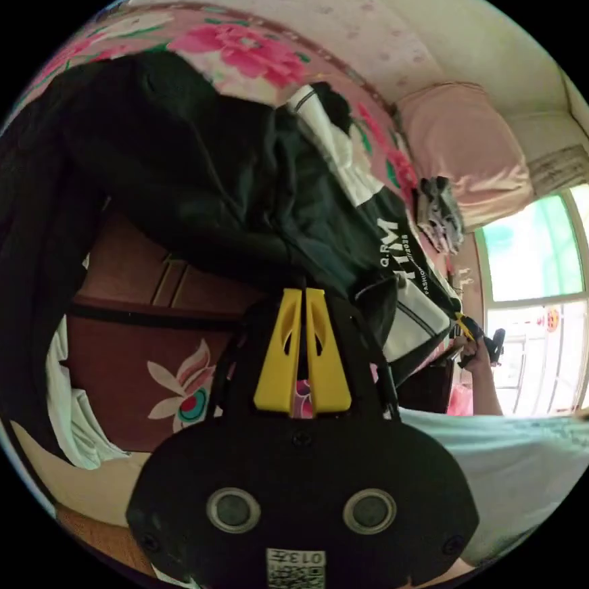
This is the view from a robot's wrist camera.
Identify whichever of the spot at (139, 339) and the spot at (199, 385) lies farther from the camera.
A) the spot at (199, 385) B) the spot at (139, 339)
A
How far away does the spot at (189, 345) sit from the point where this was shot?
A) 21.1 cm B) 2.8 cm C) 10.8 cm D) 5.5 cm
A
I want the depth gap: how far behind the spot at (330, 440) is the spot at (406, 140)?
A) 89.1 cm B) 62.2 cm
A
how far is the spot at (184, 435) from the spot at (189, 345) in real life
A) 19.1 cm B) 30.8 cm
A
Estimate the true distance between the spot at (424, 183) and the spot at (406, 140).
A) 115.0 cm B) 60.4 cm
B
